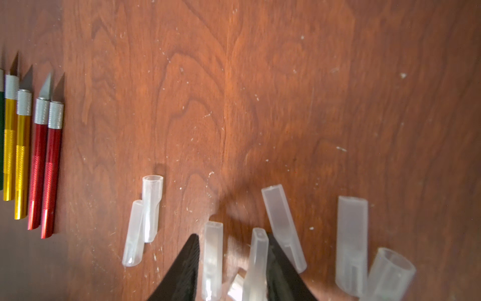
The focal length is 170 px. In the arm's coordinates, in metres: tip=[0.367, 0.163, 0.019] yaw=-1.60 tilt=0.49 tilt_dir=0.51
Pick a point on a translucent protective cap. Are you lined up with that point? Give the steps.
Translucent protective cap: pixel (351, 249)
Where the gripper would land: (237, 234)
Error right in the image ≈ 0.060 m
Error up in the image ≈ 0.005 m, after correcting for the viewing angle (in raw pixels, the point is below the landing spot)
Image right, in the arm's axes = (cos(yaw), sin(yaw)) = (cos(-1.60), sin(-1.60)) = (-0.029, -1.000)
Image up, in the arm's axes = (-sin(yaw), cos(yaw)) = (1.000, -0.029)
Move = error right · image right + error up · image up = 0.060 · (-0.029, -1.000) + 0.005 · (1.000, -0.029) = (0.003, -0.060) m
Goal = tip + move = (0.367, 0.163) + (0.003, -0.060) = (0.370, 0.103) m
Length of the move = √(0.003² + (-0.060)²) = 0.060 m
Lined up (within 0.02 m)? 0.060 ≥ 0.02, so no
